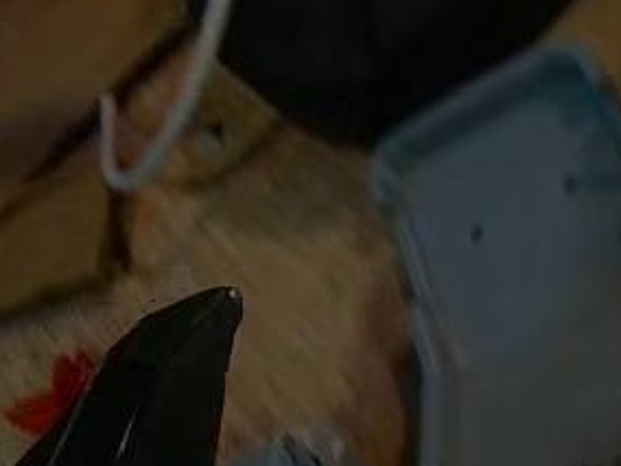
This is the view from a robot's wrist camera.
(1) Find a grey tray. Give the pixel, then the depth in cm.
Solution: <556, 283>, 14.1 centimetres
